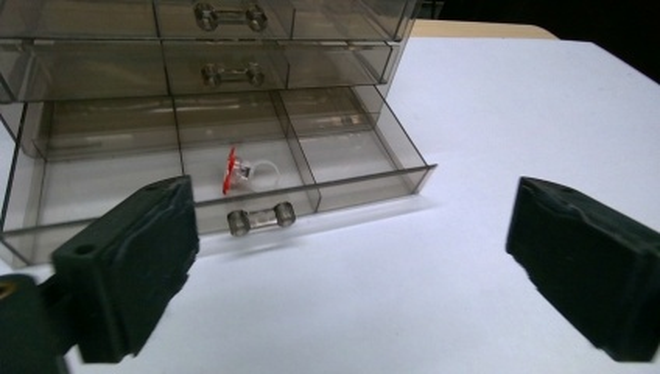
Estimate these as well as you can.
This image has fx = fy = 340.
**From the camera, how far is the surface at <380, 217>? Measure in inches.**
about 8.5in

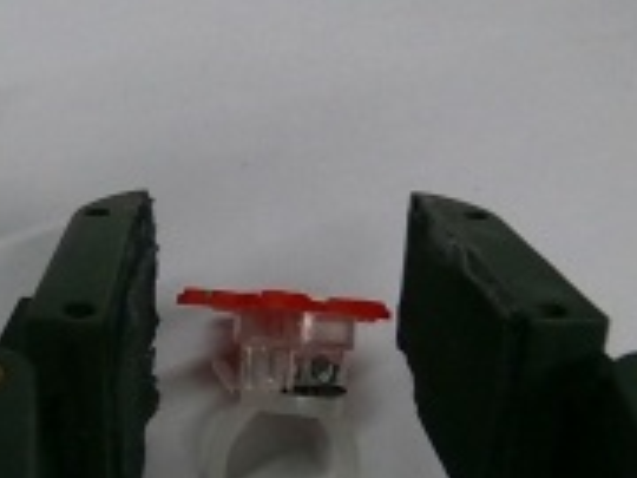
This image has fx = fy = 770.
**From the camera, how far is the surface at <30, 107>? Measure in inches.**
about 4.6in

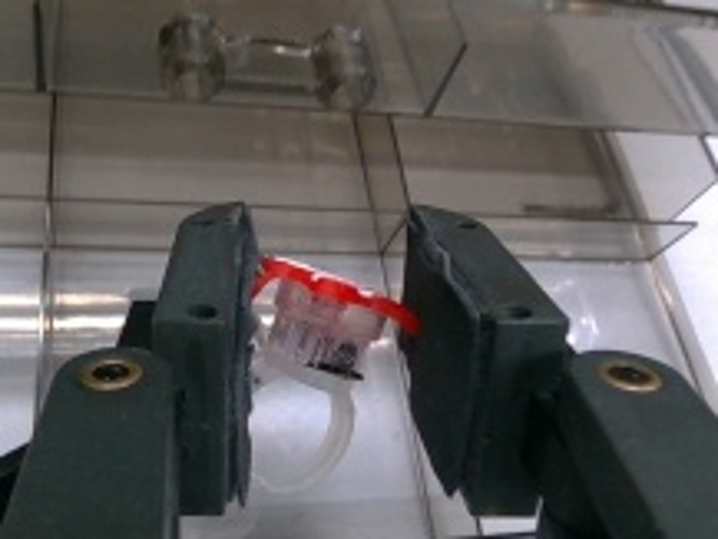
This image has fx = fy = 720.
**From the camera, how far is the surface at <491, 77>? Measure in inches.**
about 5.3in

